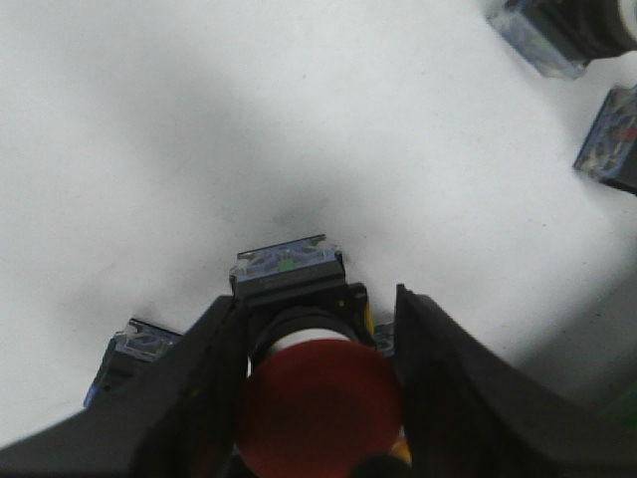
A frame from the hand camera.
Give me the range from the camera to the red button located at 318,408. [meters]
Answer:
0.107
Ranking pixel 242,91 and pixel 554,396 by distance from the camera, which comes out farther?
Answer:
pixel 242,91
quick q: pixel 474,372 under 0.1m from the cam? Reply YES or NO.
Answer:
YES
How far does pixel 295,98 lie from the point of view of this shot, in meters?
Answer:
0.176
how far is pixel 474,372 from the red button located at 318,408 in real life
[meters]
Answer:
0.038
Between pixel 242,91 and pixel 338,24, what's the distance, in meters?
Answer:
0.041
What's the distance from my viewpoint to pixel 338,24, in meters?
Answer:
0.171
Work out how far pixel 203,31 is from the camera's viewpoint. [meters]
Answer:
0.166
